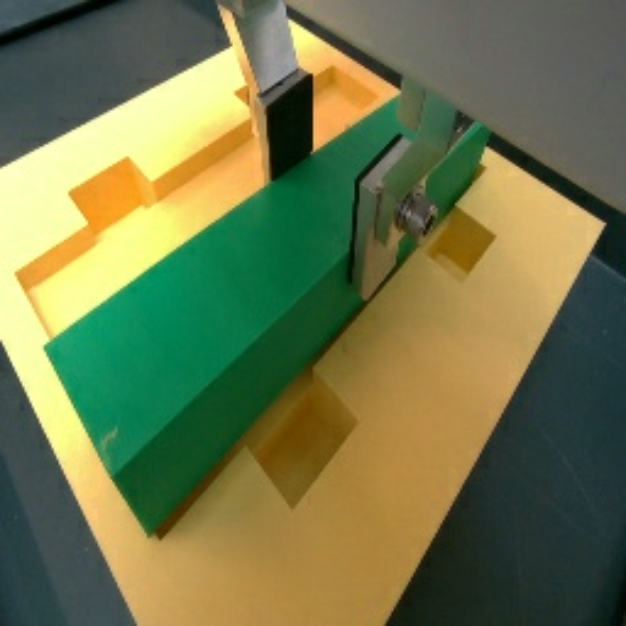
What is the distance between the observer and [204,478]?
4.91 inches

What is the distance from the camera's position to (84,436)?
12.8 cm

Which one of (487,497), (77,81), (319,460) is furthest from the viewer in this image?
(77,81)

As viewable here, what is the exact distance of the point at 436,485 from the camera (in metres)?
0.125

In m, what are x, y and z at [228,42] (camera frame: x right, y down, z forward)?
(-0.076, -0.198, 0.371)

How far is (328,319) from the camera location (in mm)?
137

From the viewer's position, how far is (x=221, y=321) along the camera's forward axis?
10.9 cm

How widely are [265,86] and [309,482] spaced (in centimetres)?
11.0

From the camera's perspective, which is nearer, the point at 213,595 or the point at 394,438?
the point at 213,595

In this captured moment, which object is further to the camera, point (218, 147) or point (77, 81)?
point (77, 81)

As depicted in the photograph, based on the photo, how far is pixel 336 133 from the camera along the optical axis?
0.233 m

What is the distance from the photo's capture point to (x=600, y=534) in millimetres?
172

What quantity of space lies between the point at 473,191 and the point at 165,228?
15.7cm

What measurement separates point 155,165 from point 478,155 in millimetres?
165

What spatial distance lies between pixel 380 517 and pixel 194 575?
0.188ft

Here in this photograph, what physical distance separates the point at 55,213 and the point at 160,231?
0.047 m

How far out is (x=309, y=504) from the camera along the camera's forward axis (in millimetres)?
121

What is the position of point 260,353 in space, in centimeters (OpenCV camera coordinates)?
(-1.3, 0.9, 11.1)

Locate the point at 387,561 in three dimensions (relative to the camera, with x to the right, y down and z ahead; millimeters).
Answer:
(24, 56, 114)

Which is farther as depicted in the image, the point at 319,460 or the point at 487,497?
the point at 487,497

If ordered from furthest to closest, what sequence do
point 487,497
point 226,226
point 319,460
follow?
point 487,497 > point 319,460 > point 226,226

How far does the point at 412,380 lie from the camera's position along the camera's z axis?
0.143 metres
